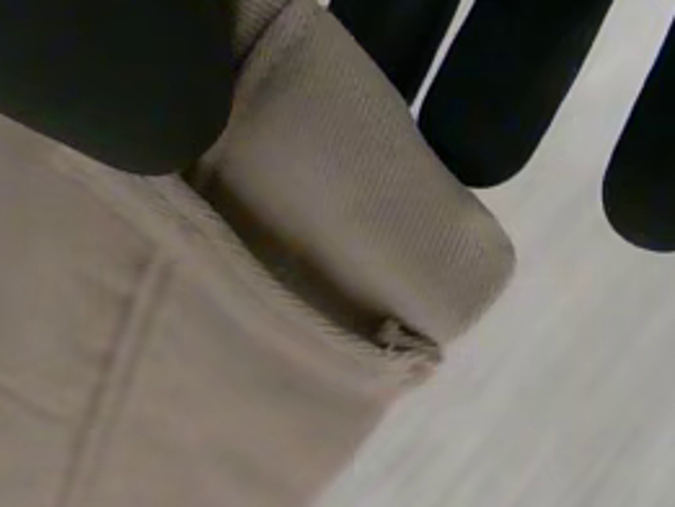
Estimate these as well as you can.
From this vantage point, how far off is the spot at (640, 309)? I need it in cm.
50.1 centimeters.
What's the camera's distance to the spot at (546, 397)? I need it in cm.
50.0 centimeters.
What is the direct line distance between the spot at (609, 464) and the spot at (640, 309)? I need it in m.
0.077 meters.
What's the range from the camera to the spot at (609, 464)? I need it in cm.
49.1 centimeters.
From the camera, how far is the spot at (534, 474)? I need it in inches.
19.5 inches.
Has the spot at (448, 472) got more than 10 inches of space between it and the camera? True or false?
True.
